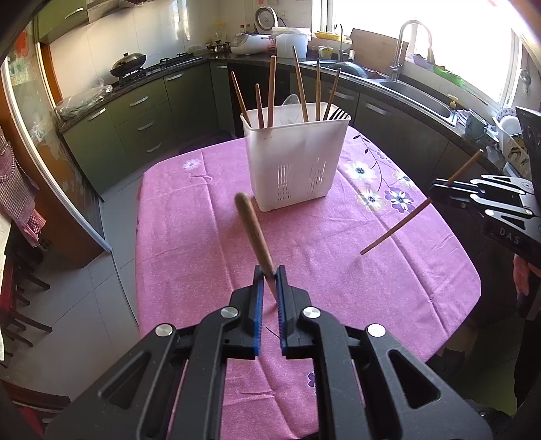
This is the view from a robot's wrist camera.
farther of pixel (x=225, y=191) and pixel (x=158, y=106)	pixel (x=158, y=106)
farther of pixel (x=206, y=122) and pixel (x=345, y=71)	pixel (x=206, y=122)
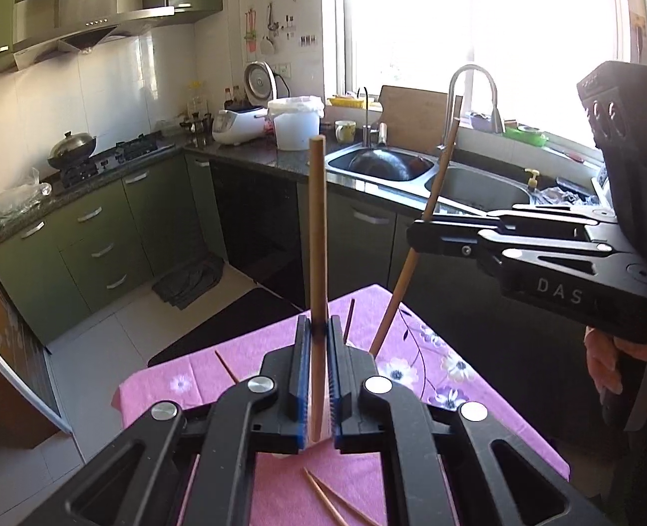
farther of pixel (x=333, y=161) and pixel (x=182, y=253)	pixel (x=182, y=253)
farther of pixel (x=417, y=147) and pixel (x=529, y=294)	pixel (x=417, y=147)
